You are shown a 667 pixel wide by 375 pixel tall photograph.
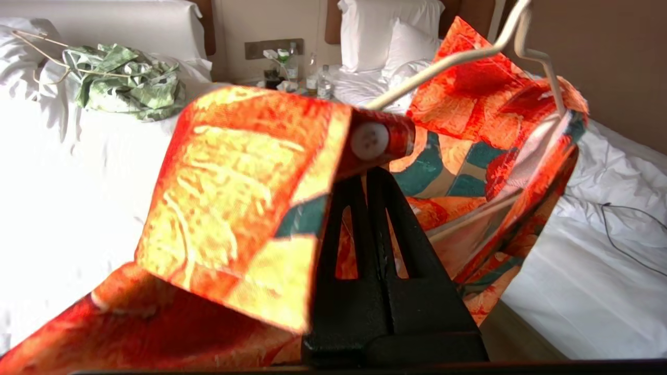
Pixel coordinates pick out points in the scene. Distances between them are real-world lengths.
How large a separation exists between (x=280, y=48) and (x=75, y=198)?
1371mm

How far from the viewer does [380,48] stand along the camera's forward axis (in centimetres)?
198.4

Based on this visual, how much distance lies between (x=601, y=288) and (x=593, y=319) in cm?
9.3

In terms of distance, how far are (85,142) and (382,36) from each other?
1659mm

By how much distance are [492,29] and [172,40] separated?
2.052 meters

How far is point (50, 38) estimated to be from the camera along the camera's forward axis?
0.904 metres

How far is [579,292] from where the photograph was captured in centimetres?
99.8

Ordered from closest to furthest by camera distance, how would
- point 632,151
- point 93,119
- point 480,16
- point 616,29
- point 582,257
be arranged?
point 93,119
point 582,257
point 632,151
point 616,29
point 480,16

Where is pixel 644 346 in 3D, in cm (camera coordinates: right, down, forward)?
(83.7, 41.4, 89.9)

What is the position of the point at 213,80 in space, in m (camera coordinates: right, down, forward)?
(-0.621, -0.585, 1.743)

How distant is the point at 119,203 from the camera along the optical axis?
855mm

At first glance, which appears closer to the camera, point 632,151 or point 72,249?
point 72,249

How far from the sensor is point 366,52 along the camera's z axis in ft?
6.384

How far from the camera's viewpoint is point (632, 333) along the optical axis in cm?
91.8

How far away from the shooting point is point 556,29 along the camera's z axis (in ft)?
6.619

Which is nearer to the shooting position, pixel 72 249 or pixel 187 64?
pixel 72 249

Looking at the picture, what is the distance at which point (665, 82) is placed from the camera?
64.39 inches

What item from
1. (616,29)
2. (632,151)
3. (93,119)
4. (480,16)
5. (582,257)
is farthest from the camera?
(480,16)

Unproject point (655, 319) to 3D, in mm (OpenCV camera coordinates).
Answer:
(871, 342, 903)

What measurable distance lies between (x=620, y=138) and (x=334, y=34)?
60.17 inches

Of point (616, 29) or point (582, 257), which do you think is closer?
point (582, 257)

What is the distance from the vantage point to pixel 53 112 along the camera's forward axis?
0.793m

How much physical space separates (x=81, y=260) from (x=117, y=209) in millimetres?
151
